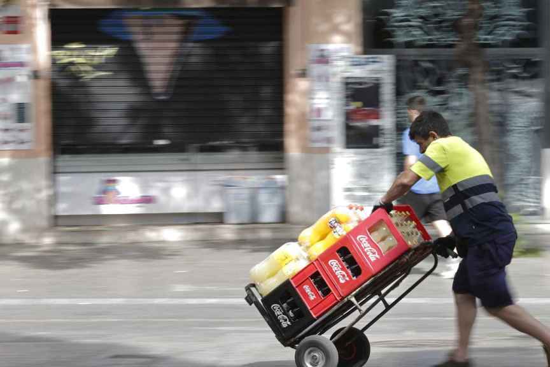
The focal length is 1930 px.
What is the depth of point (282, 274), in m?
11.609
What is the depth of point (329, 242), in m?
11.531
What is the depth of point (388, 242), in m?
11.312
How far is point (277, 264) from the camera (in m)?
11.750
